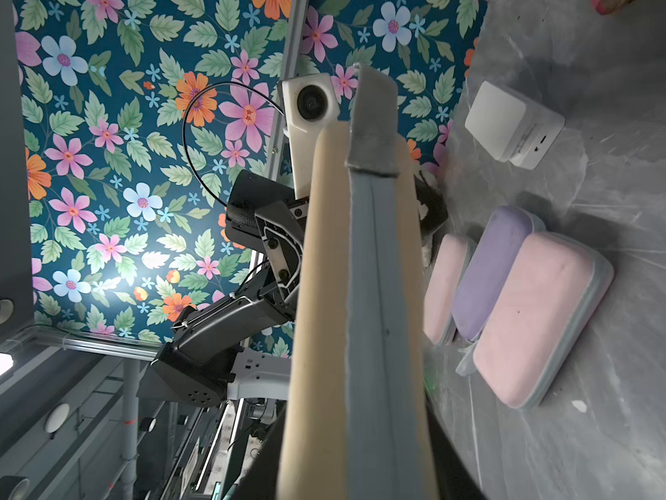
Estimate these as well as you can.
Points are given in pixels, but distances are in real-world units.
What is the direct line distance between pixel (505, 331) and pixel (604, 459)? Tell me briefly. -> They're about 11.5 cm apart.
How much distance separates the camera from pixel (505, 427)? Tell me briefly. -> The depth is 32.5 cm.
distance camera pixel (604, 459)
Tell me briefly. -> About 22.1 cm.
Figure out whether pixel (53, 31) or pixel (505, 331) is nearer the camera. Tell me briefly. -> I'd say pixel (505, 331).
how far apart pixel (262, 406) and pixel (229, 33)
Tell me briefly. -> 78.1 cm
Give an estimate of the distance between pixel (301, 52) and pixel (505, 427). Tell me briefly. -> Looks like 73.4 cm.
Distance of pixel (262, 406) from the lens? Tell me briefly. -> Around 67.7 cm.
